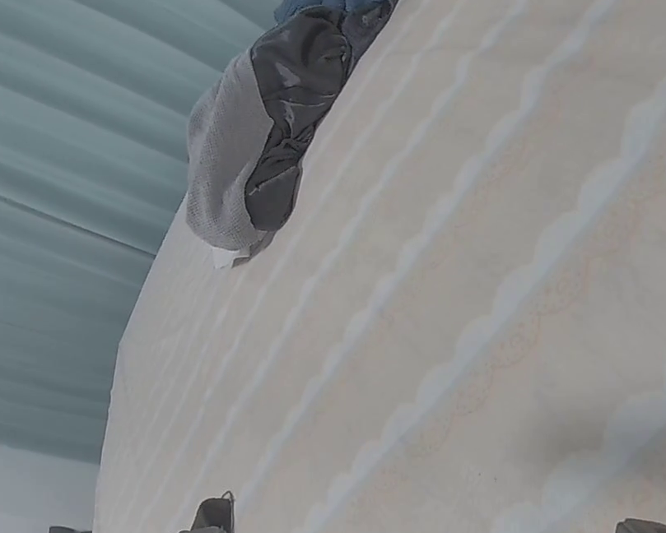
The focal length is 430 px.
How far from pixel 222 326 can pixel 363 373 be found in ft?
0.964

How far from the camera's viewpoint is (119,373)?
4.426 ft

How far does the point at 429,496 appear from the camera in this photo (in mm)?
161

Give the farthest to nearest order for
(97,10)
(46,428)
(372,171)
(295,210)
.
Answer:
1. (46,428)
2. (97,10)
3. (295,210)
4. (372,171)

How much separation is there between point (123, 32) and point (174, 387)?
4.321ft

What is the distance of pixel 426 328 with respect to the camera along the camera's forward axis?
0.204 m

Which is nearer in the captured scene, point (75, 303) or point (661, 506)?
point (661, 506)

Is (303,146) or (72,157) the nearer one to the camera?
(303,146)

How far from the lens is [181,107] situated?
5.007 ft

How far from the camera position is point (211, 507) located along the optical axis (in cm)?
31.8

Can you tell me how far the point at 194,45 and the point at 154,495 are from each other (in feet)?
4.644

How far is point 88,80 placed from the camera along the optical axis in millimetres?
1394

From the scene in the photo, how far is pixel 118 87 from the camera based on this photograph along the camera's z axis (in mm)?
1434

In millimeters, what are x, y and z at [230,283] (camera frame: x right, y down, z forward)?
(-124, 19, 522)

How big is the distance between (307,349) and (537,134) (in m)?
0.203

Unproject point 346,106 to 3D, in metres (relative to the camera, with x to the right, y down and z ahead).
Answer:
(0.010, -0.161, 0.425)

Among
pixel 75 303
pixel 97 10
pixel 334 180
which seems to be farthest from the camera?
pixel 75 303

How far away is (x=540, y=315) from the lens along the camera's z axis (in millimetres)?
151

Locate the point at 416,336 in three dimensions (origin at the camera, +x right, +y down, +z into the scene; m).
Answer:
(0.042, 0.035, 0.208)

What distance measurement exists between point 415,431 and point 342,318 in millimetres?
106

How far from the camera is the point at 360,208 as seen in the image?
0.311 meters

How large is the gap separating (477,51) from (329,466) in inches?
10.99

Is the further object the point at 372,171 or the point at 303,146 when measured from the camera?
the point at 303,146
